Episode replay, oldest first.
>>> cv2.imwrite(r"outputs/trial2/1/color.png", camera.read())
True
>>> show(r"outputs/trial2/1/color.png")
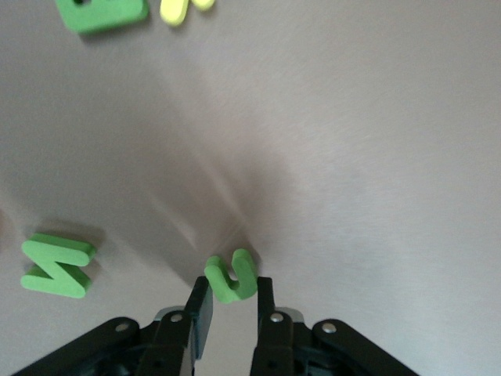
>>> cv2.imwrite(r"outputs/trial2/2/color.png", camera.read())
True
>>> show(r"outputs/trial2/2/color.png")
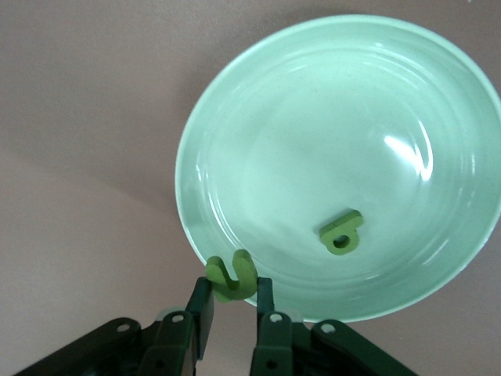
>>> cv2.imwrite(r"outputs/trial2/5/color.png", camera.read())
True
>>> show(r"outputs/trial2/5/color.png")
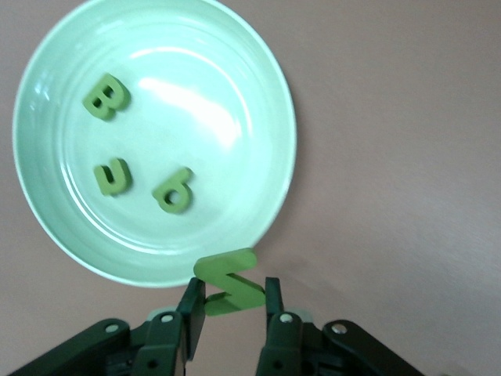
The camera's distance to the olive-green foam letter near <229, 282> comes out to one hundred fifty-six millimetres.
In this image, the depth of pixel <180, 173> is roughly two hundred sixteen millimetres.
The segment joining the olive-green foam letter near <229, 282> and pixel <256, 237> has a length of forty-four millimetres.
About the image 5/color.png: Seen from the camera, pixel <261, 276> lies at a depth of two hundred twenty-four millimetres.
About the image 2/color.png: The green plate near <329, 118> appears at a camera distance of one hundred ninety millimetres.
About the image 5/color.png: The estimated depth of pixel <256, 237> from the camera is one hundred ninety-four millimetres.
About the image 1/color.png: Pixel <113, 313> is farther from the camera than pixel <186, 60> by forty-four millimetres.
